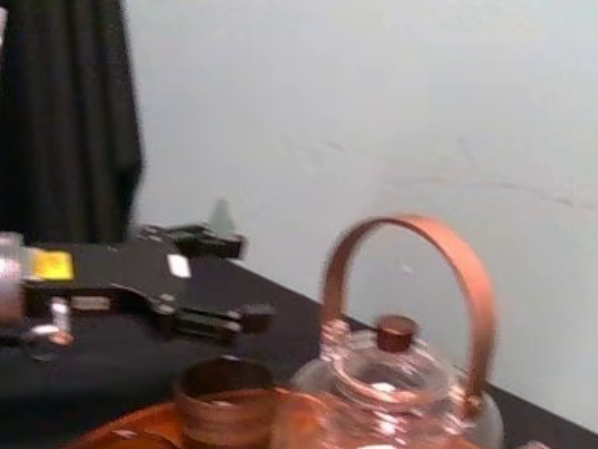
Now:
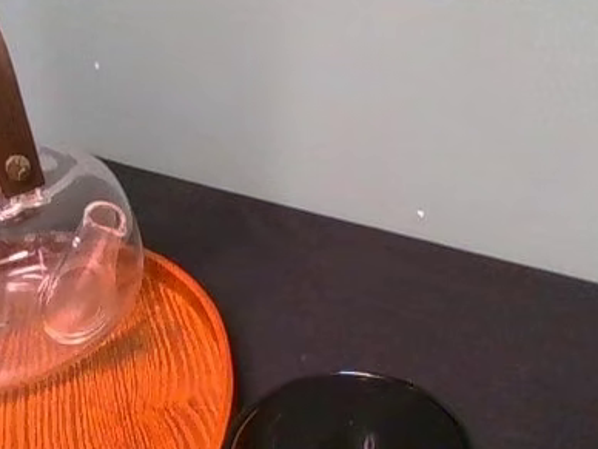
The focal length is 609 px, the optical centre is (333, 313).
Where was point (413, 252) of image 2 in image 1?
out of view
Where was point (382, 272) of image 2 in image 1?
out of view
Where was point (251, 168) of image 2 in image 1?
[532, 378]
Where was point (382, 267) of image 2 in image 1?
out of view
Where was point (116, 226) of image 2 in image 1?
out of view
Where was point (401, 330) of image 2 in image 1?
out of view
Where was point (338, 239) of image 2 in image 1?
out of view
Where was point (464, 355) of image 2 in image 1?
out of view
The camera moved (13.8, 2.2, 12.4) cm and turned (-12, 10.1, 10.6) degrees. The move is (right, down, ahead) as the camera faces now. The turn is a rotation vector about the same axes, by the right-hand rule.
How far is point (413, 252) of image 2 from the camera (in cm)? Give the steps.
Match in image 1: out of view, so can't triangulate
Depth by eye ~ 37.3 cm
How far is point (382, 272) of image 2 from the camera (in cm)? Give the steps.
Match in image 1: out of view, so can't triangulate
Depth by eye ~ 35.3 cm
